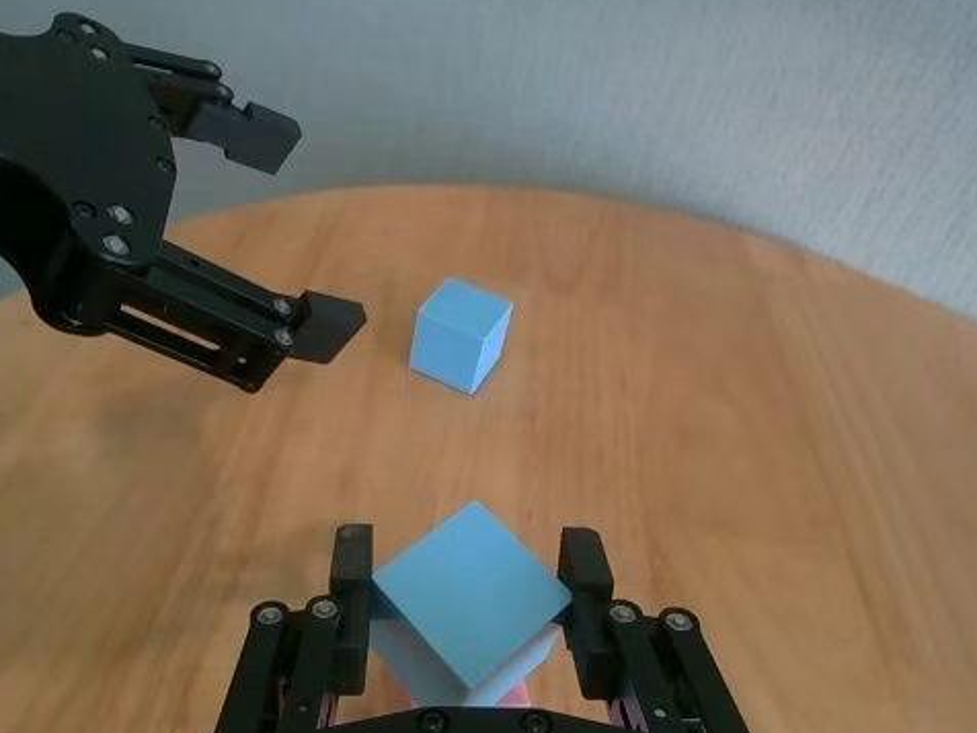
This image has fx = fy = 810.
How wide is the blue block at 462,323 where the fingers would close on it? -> approx. 3.8 cm
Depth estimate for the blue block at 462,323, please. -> approx. 32.1 cm
